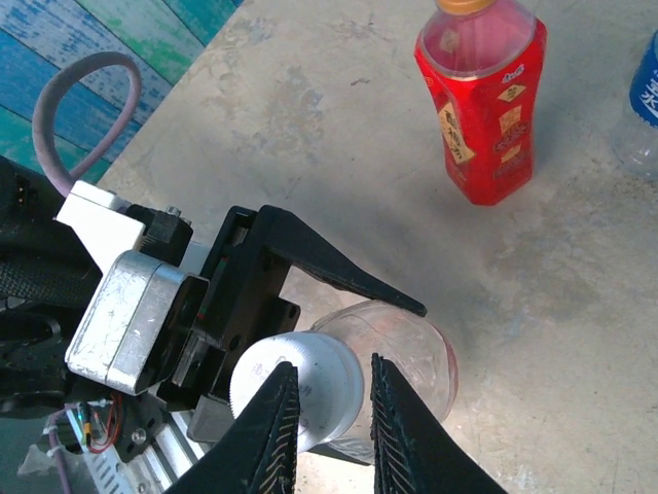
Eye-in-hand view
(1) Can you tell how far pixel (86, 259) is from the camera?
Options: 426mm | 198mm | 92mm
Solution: 198mm
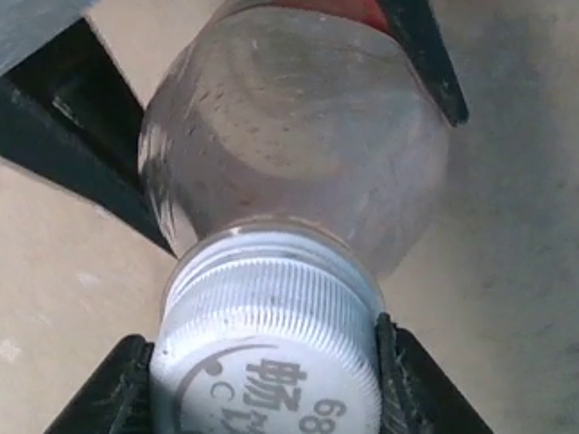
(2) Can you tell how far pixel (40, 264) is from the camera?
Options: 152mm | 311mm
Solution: 311mm
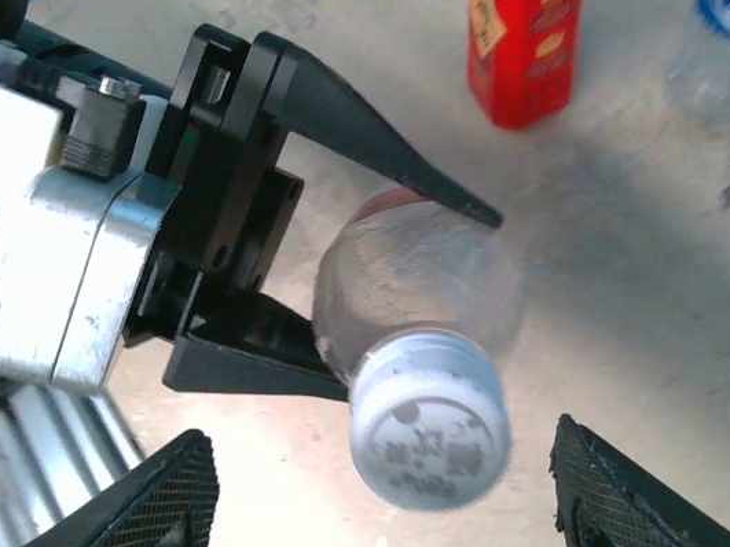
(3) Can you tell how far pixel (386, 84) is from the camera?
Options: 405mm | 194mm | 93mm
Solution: 405mm
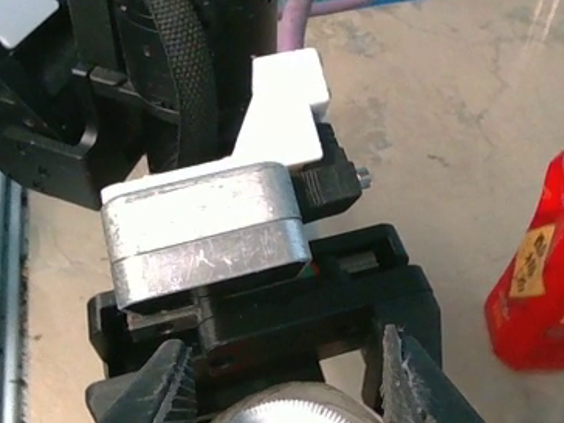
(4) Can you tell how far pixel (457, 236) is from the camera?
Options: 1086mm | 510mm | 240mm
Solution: 510mm
